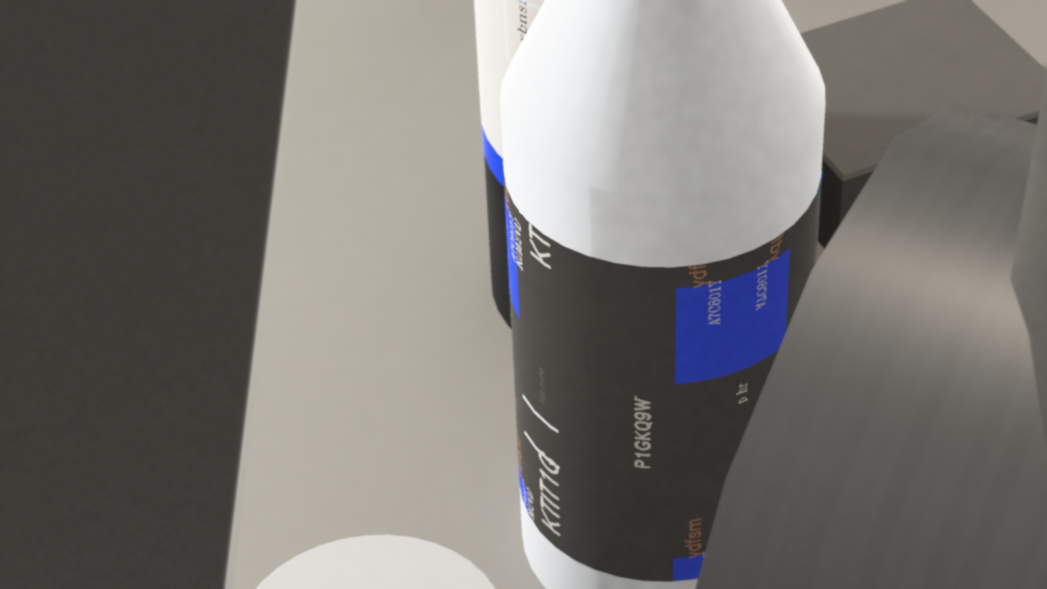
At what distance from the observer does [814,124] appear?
40.3cm

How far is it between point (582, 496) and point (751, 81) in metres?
0.093

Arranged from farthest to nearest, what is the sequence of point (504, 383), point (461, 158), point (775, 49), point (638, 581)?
point (461, 158), point (504, 383), point (638, 581), point (775, 49)

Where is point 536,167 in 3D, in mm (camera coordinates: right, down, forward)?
(2, -21, 402)

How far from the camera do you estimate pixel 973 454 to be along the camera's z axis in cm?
23.3

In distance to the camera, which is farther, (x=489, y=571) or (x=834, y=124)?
(x=834, y=124)

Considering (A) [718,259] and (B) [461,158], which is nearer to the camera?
(A) [718,259]

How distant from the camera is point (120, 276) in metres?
1.883

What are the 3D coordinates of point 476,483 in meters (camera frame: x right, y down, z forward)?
(-0.010, 0.038, 0.495)

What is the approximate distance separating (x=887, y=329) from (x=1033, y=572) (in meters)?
0.029

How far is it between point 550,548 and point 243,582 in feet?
0.203

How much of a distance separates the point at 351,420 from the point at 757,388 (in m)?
0.113

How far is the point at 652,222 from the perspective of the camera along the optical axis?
396mm

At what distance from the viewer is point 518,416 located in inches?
17.92

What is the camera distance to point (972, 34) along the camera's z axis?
563mm

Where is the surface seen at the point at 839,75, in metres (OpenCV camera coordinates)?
(0.072, -0.050, 0.553)

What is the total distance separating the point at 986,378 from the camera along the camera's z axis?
0.236 metres

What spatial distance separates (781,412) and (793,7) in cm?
38.9

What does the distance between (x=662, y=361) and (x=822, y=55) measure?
0.535ft

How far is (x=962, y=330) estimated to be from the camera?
0.781 ft

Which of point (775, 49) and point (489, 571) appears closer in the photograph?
point (775, 49)

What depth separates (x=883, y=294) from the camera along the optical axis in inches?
9.51

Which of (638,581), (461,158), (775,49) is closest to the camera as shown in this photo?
(775,49)
